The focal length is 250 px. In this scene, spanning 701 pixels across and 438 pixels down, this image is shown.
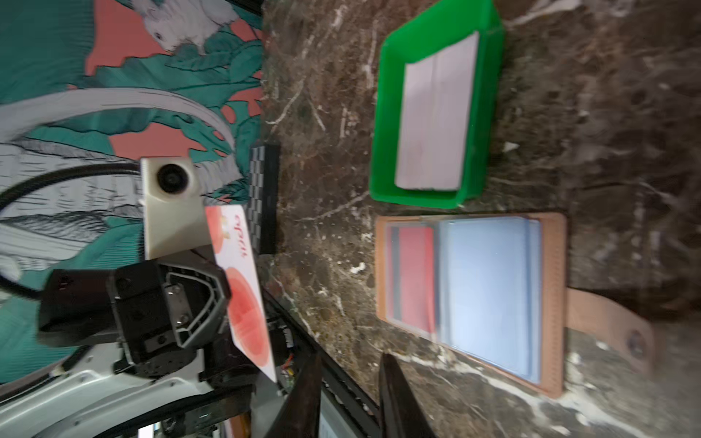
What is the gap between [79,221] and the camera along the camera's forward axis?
1.701 ft

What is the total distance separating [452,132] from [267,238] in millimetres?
487

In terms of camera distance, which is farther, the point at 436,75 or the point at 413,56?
the point at 413,56

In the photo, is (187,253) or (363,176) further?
(363,176)

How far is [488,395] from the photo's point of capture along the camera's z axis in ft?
0.601

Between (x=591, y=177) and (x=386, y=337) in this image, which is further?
(x=386, y=337)

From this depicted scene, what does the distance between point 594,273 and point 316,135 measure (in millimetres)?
369

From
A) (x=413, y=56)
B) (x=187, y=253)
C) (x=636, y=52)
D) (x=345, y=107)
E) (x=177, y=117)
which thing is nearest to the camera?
(x=636, y=52)

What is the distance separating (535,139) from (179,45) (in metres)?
0.754

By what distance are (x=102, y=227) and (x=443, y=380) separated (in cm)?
71.4

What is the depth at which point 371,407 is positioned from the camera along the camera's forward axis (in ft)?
0.960

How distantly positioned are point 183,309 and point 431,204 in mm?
186

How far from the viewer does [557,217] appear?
14.7cm

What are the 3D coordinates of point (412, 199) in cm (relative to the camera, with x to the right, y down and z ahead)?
(5.2, -1.9, 19.4)

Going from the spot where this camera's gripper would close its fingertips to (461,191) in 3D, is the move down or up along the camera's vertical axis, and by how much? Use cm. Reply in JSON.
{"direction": "up", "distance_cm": 7.1}

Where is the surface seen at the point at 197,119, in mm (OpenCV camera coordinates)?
(-381, -253, 626)

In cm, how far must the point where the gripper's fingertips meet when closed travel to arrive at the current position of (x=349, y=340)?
25.3

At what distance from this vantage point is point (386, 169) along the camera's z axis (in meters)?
0.229

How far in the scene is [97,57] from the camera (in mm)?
503

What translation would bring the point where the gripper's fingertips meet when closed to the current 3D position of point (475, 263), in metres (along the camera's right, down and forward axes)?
(0.095, -0.024, 0.087)

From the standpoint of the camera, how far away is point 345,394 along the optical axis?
33.6 cm

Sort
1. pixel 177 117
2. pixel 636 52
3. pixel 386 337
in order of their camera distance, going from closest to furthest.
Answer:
pixel 636 52
pixel 386 337
pixel 177 117

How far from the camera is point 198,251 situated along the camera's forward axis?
0.180 meters

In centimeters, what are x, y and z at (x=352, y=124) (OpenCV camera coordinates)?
(0.8, -12.5, 32.7)

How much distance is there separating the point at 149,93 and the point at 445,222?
2.297 feet

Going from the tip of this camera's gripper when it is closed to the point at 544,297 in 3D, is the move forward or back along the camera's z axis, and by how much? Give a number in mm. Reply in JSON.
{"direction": "forward", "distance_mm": 56}

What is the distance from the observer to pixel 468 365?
0.643ft
